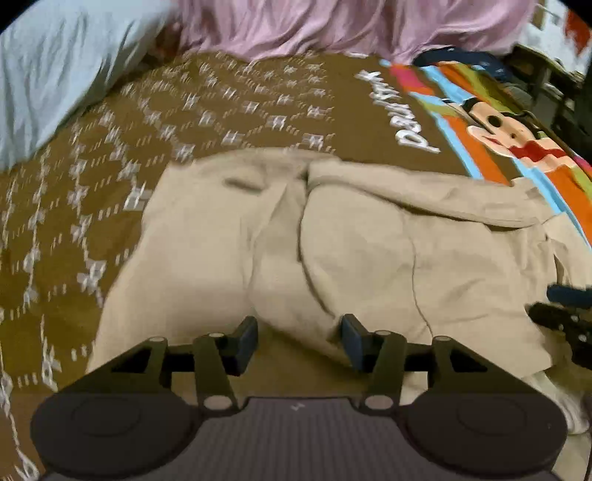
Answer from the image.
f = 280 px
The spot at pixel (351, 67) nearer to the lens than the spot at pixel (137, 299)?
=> no
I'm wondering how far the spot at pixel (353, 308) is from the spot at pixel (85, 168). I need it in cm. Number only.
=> 39.0
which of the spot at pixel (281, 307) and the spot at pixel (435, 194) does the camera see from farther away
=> spot at pixel (435, 194)
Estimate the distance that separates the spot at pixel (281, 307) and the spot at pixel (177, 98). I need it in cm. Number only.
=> 47.4
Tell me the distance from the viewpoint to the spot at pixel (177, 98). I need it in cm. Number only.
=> 41.8
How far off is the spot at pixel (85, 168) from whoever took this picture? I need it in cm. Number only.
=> 28.5
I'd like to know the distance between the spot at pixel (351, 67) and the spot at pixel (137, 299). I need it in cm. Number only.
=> 75.5
